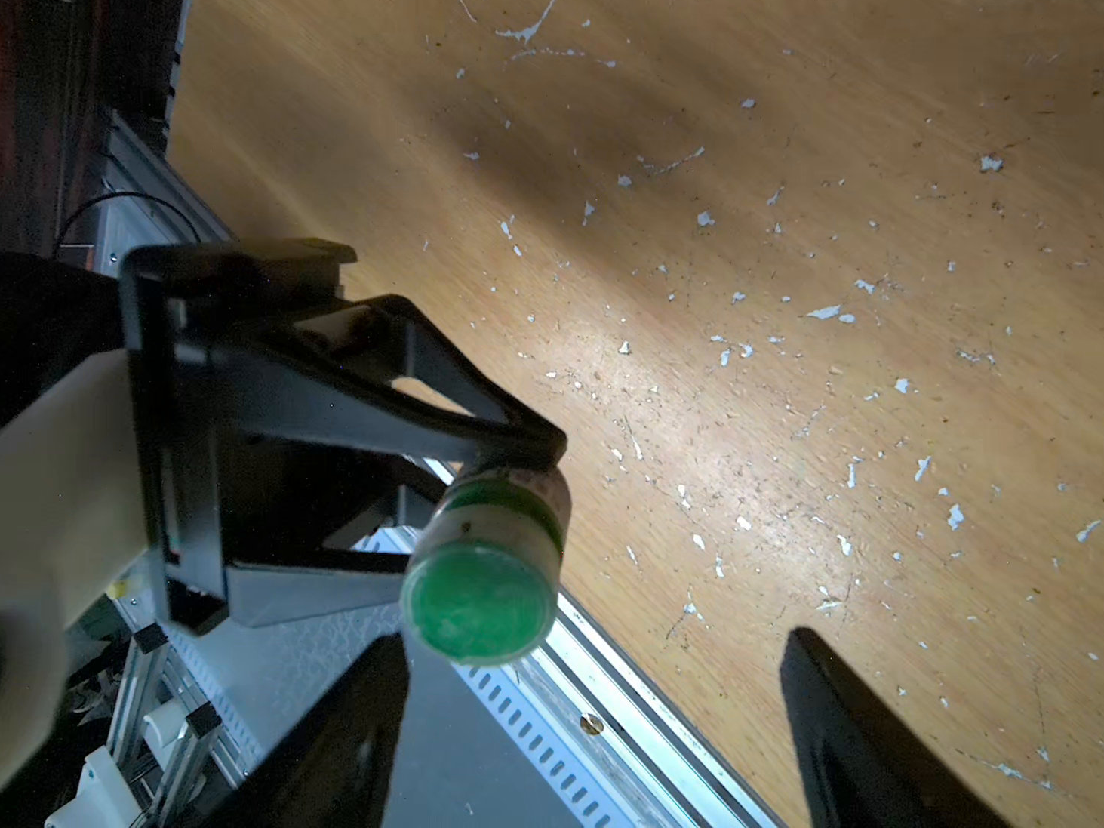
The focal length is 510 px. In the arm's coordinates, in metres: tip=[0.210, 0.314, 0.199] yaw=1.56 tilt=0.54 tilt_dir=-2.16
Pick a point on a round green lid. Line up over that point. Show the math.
Round green lid: pixel (478, 606)
Spot straight below the gripper: (751, 413)
Offset right in the picture ~ -0.023 m
Offset up in the picture ~ 0.005 m (as if seen from straight overhead; perspective puts the point's pixel below the landing spot)
Picture right, in the arm's axes = (cos(yaw), sin(yaw)) = (cos(1.56), sin(1.56)) = (0.011, 1.000)
Picture up, in the arm's axes = (-sin(yaw), cos(yaw)) = (-1.000, 0.011)
Move = offset right * picture right + offset up * picture up = -0.023 * (0.011, 1.000) + 0.005 * (-1.000, 0.011) = (-0.005, -0.023) m
Goal = tip + move = (0.210, 0.314) + (-0.005, -0.023) = (0.205, 0.291) m
Length of the move = sqrt((-0.005)**2 + (-0.023)**2) = 0.024 m
Lined up already (within 0.02 m)? 0.024 >= 0.02, so no
